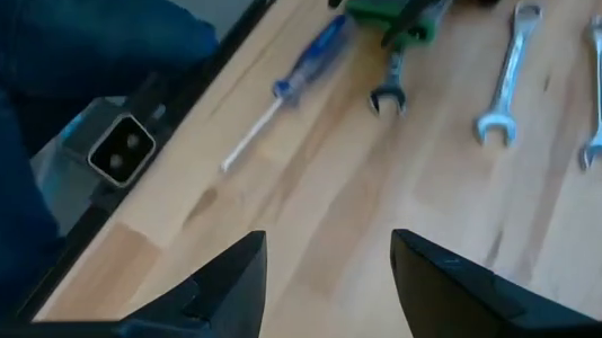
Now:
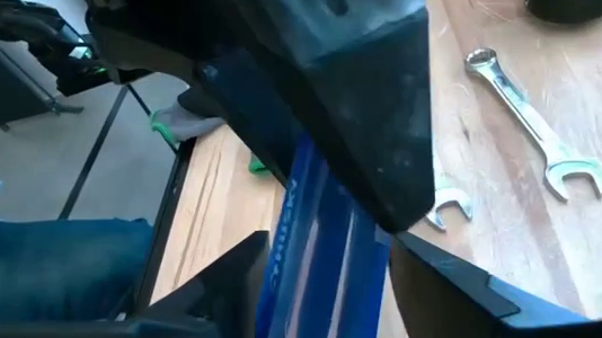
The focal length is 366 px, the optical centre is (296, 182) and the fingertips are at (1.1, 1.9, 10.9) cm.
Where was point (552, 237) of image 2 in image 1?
[557, 188]
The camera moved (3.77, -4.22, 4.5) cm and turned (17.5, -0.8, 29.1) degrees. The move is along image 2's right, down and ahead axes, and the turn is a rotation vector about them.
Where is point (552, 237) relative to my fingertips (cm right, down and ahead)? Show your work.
Match in image 1: (557, 188)
Lens distortion: small
Without the rotation = (557, 188) rotated by (-17.5, 0.8, -29.1) degrees = (561, 166)
Parallax in y = 166 − 237 = -71 px
Pixels from centre = 166 − 182 = -16 px
Depth = (focal length × move down − pixels from centre × move ahead) / parallax = (366 × (-4.22) − (-16) × 4.5) / (-71) = (-1544.52 − (-72)) / (-71) = -1472.52 / (-71) = 20.7 cm
Right of the camera ≈ 14.7 cm
Down from the camera ≈ 3.1 cm
From the fingertips = (right, down, depth) − fingertips = (14.7, 3.1, 20.7) − (1.1, 1.9, 10.9) = (13.6, 1.2, 9.8) cm
Between the fingers? no
